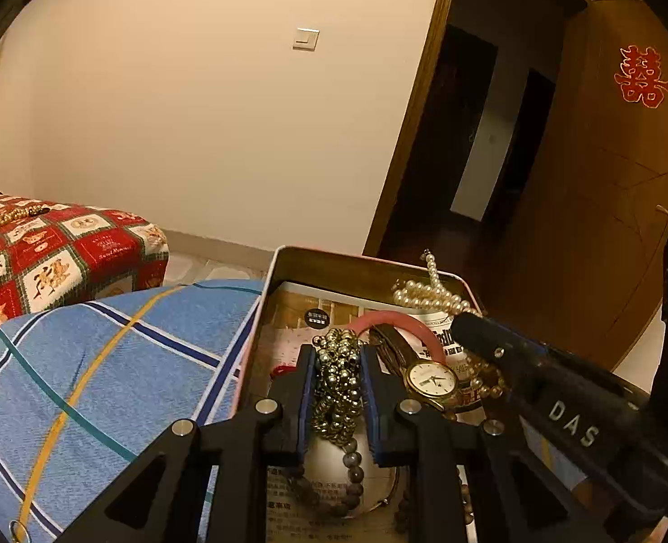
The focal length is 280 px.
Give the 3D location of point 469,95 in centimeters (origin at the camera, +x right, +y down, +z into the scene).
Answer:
(128.9, -170.3, 204.5)

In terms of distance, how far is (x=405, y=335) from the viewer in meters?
0.20

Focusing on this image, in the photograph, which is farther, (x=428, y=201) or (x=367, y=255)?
(x=428, y=201)

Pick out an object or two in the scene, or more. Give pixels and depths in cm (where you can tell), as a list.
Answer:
- silver bead chain (339, 390)
- blue checked cloth (107, 354): 12.4 cm
- red patterned cover (53, 250)
- wooden door (603, 195)
- gold watch (431, 379): 15.1 cm
- open tin box (359, 259): 20.1 cm

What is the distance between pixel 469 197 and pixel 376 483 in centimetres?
302.7

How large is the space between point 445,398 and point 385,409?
0.09 meters

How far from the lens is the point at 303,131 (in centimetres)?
95.8

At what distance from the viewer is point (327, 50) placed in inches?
30.88

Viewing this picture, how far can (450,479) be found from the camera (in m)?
0.05

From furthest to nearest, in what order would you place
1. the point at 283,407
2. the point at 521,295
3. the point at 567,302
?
the point at 521,295 → the point at 567,302 → the point at 283,407

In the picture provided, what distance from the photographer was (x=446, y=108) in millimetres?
2141

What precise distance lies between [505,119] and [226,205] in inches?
108.10

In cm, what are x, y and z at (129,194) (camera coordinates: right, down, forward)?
(-100.5, -38.8, 106.2)

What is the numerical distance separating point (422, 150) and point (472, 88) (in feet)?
2.85

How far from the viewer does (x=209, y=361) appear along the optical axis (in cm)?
15.1

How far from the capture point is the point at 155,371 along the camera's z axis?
0.430 feet

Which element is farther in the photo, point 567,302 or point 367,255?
point 367,255

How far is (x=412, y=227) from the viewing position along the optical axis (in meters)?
2.32
